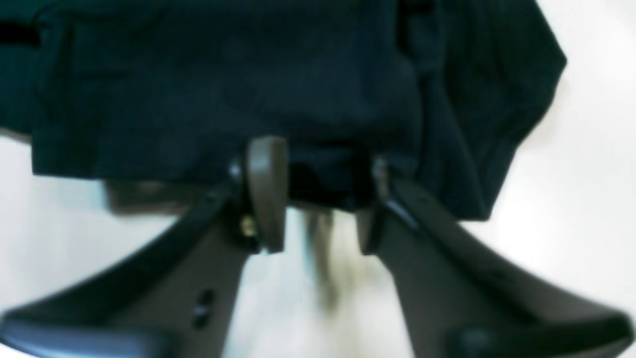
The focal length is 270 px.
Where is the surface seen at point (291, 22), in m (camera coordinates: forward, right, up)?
(0.128, -0.013, 0.074)

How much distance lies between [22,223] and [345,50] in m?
0.18

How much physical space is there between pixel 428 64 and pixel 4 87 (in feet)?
0.69

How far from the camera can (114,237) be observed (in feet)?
0.44

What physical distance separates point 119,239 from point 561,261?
213 millimetres

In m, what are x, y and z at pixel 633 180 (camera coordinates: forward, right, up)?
(0.126, 0.149, -0.001)

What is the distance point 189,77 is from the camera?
4.83 inches

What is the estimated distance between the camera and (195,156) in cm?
12.0

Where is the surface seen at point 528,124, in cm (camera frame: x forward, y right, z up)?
(12.5, 9.7, 2.5)

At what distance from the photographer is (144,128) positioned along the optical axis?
0.394 ft

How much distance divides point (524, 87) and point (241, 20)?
0.13 m

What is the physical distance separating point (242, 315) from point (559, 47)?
18.9 cm

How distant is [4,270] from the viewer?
5.34 inches

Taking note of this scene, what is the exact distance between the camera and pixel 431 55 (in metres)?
0.12

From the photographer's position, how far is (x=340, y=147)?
117 mm

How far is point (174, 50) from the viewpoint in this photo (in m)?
0.12

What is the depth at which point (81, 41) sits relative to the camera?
12.8 cm

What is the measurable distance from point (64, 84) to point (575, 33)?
245 mm
